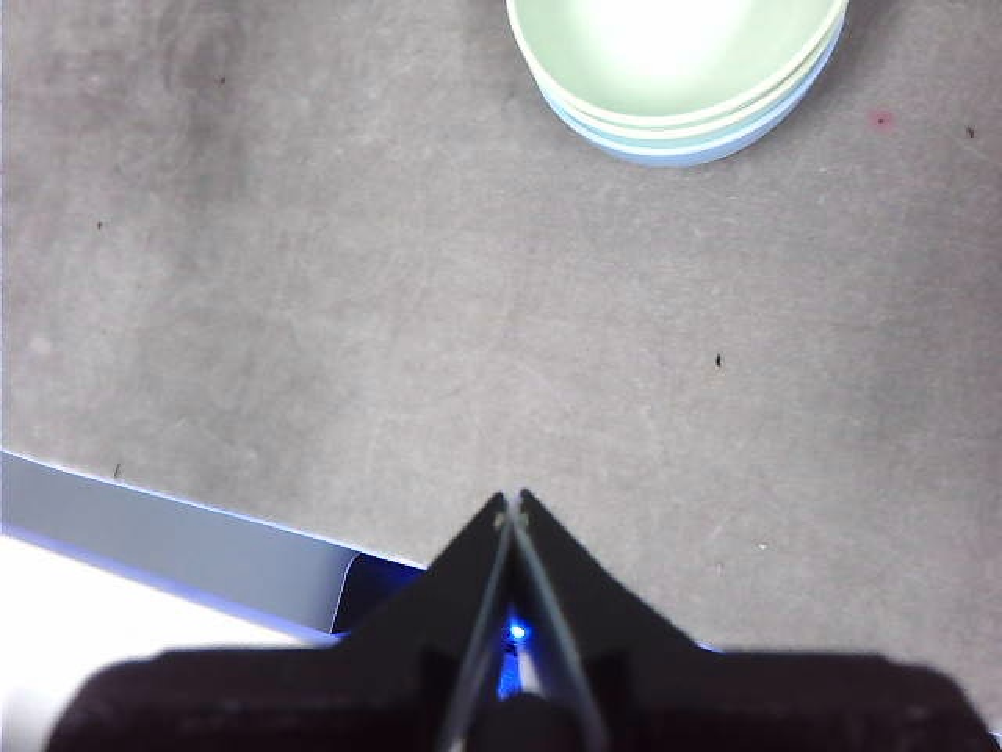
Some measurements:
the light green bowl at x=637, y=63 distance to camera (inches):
14.3
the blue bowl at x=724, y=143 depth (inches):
11.9
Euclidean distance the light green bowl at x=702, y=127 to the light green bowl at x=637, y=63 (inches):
3.9
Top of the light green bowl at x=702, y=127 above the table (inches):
2.7
